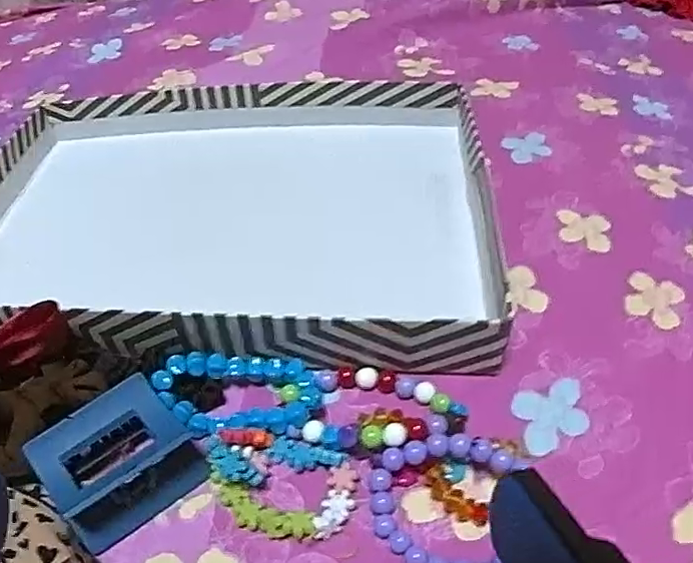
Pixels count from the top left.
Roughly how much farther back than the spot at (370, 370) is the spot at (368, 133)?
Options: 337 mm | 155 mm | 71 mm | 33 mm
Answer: 155 mm
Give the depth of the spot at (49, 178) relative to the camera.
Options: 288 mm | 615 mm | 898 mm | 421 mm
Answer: 421 mm
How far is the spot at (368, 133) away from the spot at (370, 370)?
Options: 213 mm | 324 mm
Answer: 213 mm
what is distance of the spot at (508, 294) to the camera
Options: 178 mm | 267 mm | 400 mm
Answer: 267 mm
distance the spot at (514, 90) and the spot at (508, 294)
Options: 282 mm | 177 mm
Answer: 282 mm
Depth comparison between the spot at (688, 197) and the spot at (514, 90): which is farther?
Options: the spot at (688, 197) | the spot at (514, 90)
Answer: the spot at (514, 90)
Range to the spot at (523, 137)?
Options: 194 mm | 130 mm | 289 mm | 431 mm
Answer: 431 mm
